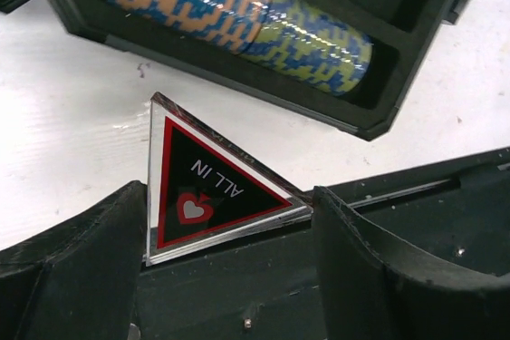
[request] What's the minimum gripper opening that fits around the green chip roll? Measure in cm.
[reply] About 4 centimetres.
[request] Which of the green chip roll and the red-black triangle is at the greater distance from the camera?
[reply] The green chip roll.
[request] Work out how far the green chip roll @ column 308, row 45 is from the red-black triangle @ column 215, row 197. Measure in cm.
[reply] About 10 centimetres.
